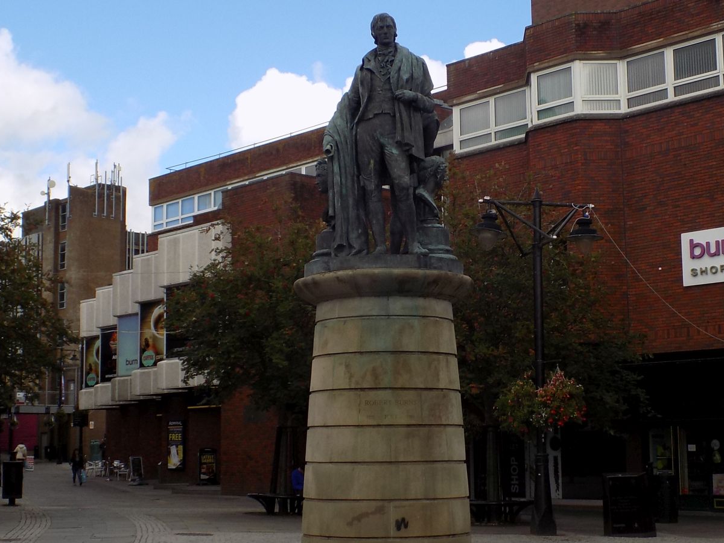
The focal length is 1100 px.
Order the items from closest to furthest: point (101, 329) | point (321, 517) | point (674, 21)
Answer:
point (321, 517)
point (674, 21)
point (101, 329)

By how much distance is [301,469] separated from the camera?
31.1m

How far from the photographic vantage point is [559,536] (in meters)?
21.9

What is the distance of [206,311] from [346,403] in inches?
760

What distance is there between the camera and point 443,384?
9.72 meters

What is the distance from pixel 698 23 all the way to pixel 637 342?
915cm

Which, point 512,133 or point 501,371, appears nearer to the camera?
point 501,371

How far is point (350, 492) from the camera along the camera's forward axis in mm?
9361

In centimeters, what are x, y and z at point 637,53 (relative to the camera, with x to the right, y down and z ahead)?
(775, -613, 3085)

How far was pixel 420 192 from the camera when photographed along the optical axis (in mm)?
10495

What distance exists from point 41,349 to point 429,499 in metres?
20.1

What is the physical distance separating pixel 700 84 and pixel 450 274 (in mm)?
22016

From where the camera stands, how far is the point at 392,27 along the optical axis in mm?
10459

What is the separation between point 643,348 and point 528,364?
5.00 meters

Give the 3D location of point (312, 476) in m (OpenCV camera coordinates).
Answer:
(-0.44, 1.81, 9.68)

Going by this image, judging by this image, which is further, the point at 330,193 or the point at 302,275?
the point at 302,275

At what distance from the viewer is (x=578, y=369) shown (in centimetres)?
2490

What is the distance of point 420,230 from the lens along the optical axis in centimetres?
1043

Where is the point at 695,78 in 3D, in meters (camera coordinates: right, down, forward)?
(9.03, -5.24, 29.70)

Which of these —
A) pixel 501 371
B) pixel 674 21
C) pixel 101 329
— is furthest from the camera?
pixel 101 329

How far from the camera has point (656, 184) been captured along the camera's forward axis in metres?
29.8

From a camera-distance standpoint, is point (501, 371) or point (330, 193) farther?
point (501, 371)

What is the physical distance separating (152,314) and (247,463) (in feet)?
33.7
